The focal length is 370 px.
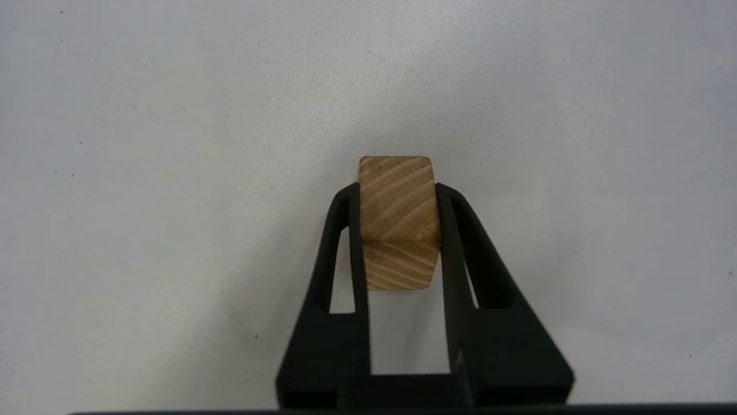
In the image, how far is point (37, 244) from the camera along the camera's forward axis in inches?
5.16

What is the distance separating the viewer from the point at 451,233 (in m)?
0.100

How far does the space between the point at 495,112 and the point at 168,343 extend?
147 mm

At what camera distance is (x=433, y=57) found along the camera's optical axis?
12.7cm

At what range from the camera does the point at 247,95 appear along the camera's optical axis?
0.414ft

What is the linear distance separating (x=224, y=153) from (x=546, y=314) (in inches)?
5.26

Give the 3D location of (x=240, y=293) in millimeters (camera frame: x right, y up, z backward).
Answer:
(-49, -30, -136)

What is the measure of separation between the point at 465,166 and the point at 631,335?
0.095 m

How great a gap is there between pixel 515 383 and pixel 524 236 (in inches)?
3.20

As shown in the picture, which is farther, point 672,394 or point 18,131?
point 672,394

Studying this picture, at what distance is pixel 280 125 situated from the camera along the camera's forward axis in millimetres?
128

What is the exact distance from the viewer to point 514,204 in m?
0.135

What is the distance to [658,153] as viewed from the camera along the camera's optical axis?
13.4 cm

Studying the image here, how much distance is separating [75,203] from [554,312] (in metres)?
0.180

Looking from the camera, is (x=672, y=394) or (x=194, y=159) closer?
(x=194, y=159)

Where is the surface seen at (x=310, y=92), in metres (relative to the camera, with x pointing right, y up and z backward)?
(-0.022, 0.041, -0.127)

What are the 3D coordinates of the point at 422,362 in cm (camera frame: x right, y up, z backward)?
(1.9, -5.8, -14.3)

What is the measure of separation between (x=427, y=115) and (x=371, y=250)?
2.08 inches

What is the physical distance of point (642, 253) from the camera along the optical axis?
140 mm

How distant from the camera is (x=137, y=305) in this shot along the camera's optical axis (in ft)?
0.445
